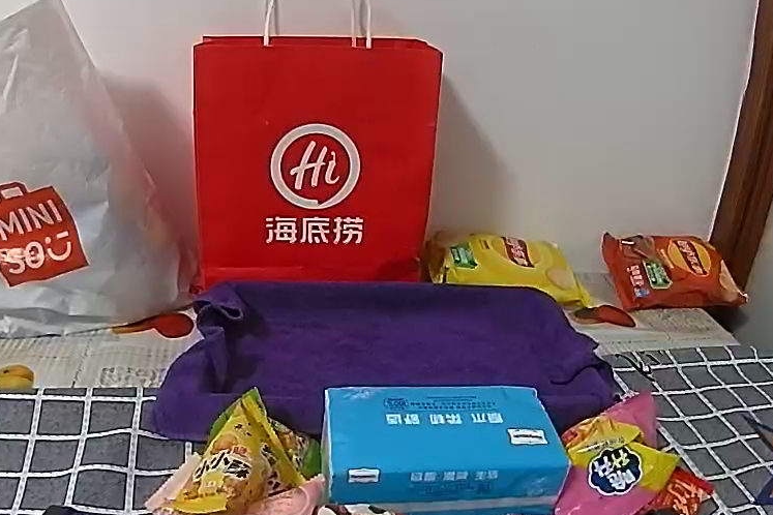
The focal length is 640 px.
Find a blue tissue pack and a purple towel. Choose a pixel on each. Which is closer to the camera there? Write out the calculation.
Blue tissue pack: at (438, 455), depth ~ 38.6 cm
Purple towel: at (386, 340), depth ~ 60.0 cm
Comparison: 38.6 < 60.0
Closer: blue tissue pack
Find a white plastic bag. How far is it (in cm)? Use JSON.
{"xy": [19, 192], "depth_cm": 49.8}
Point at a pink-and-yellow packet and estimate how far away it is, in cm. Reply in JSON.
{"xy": [607, 465], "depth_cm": 40.9}
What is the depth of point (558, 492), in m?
0.402
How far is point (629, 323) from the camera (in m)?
0.681
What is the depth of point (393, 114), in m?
0.562
